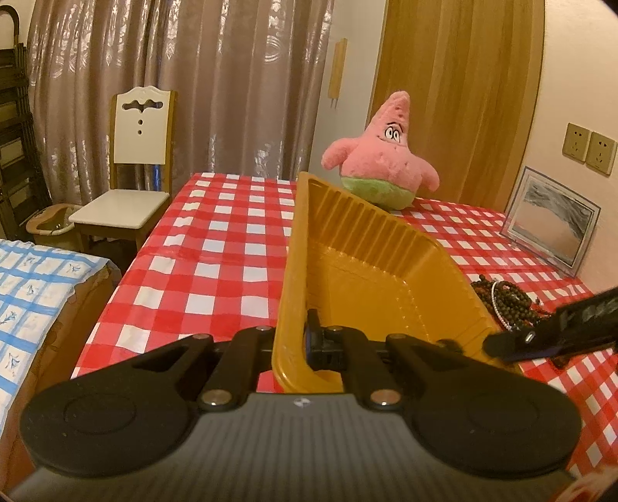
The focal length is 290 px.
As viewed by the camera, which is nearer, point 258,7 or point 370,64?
point 370,64

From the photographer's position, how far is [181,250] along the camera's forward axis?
338mm

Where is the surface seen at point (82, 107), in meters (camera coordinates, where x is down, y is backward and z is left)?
(-0.769, -1.117, 1.228)

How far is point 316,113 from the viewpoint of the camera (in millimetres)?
1303

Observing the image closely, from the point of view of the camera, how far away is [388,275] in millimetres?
345

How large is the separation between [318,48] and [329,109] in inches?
17.97

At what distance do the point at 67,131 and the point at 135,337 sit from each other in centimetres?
176.0

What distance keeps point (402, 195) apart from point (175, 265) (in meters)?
0.425

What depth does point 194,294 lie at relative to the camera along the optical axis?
0.908ft

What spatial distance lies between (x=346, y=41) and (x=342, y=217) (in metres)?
0.768

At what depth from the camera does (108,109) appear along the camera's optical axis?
1150 mm

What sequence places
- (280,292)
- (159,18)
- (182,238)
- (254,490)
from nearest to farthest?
(254,490) → (280,292) → (182,238) → (159,18)

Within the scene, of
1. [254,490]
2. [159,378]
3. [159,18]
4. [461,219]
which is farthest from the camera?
[159,18]

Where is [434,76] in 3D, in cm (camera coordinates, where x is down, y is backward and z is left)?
(-38.7, -52.6, -30.3)

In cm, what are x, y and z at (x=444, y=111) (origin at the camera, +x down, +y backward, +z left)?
(-31.7, -57.1, -33.7)

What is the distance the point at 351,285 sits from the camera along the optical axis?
0.295 metres

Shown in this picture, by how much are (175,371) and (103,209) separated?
4.515 feet

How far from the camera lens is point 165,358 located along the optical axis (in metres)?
0.074

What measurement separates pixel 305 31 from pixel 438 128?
3.209 feet

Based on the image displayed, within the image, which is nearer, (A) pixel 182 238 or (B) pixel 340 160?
(A) pixel 182 238

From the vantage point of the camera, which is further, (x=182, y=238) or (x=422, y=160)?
(x=422, y=160)

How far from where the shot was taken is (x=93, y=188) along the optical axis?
1.368 meters

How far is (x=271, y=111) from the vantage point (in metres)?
1.314
